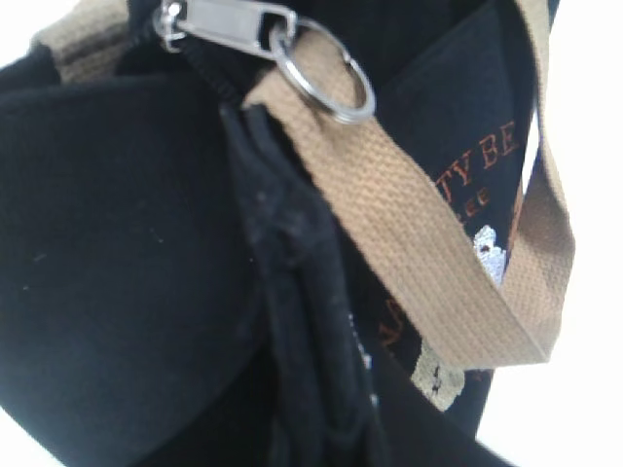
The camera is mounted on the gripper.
**please estimate depth for pixel x=399, y=451**
Pixel x=399, y=451 is at a depth of 6.4cm.

**What's the depth of pixel x=375, y=392 in this frame?**
Pixel x=375, y=392 has a depth from the camera of 8.1cm.

**How far off is pixel x=389, y=425 from pixel x=275, y=363?**
Between pixel x=275, y=363 and pixel x=389, y=425, the distance is 2.6cm.

**What's the spatial distance between pixel x=399, y=451 and pixel x=243, y=409?**
The real-world distance between pixel x=399, y=451 and pixel x=243, y=409 is approximately 2.5cm.

**Estimate the distance from the camera to pixel x=243, y=409.**
Pixel x=243, y=409 has a depth from the camera of 7.6cm.

**Distance from camera to pixel x=275, y=363: does it exceed 20cm? Yes or no?**
no

**What's the distance to pixel x=389, y=425 from the camera position?**
From where the picture was taken, pixel x=389, y=425 is about 7.1cm away.

**Tell me how far into the scene pixel x=196, y=445 sits, measured from the camera.**
Pixel x=196, y=445 has a depth from the camera of 6.6cm.

